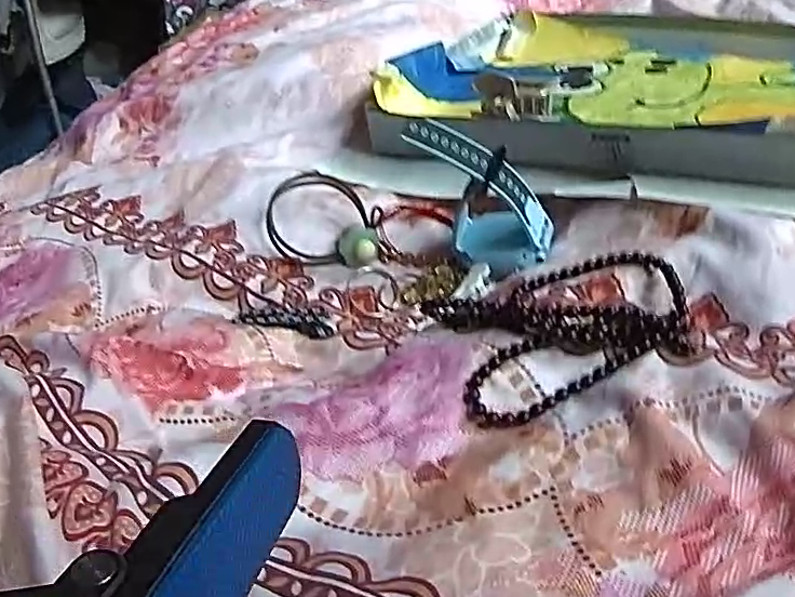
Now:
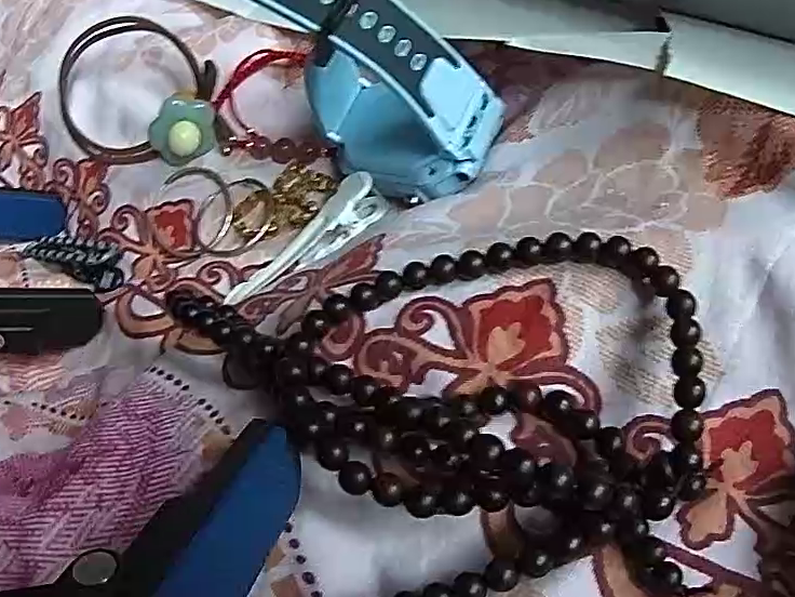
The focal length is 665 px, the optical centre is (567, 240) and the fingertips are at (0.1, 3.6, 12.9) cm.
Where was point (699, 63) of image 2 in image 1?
[650, 190]
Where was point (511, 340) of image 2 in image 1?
[601, 292]
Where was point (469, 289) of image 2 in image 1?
[575, 280]
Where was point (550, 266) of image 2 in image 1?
[608, 267]
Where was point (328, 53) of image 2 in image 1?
[482, 193]
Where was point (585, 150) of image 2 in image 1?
[601, 237]
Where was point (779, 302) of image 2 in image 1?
[705, 267]
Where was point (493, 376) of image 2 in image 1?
[596, 306]
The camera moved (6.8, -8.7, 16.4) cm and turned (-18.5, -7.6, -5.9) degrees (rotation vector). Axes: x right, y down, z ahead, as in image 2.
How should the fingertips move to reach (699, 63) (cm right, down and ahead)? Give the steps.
Match in image 1: (650, 190)
Lens distortion: too large to triangulate
Depth by eye: about 16.6 cm
Right of the camera: about 3.4 cm
Down from the camera: about -4.6 cm
From the fingertips = (right, down, depth) - fingertips = (3.4, -4.6, 16.6) - (0.1, 3.6, 12.9) = (3.3, -8.2, 3.7) cm
Is that point where the fingertips would close? no
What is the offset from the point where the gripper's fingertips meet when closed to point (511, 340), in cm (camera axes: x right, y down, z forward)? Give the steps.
Match in image 1: (601, 292)
Lens distortion: small
Without the rotation = (601, 292) rotated by (18.5, 7.6, 5.9) degrees = (699, 81)
Shift in y = 81 - 340 = -259 px
Pixels from centre = 81 - 240 = -159 px
Depth = (focal length * move down - pixels from centre * move ahead) / shift = (665 * (-8.7) - (-159) * 16.4) / (-259) = (-5785.5 - (-2607.6)) / (-259) = -3177.9 / (-259) = 12.3 cm
Right of the camera = (x - centre x) * depth / focal length = (511 - 567) * 12.3 / 665 = -1.0 cm
Down from the camera = (y - centre y) * depth / focal length = (340 - 240) * 12.3 / 665 = 1.8 cm
From the fingertips = (right, down, depth) - fingertips = (-1.0, 1.8, 12.3) - (0.1, 3.6, 12.9) = (-1.1, -1.8, -0.6) cm
Is that point where the fingertips would close? no
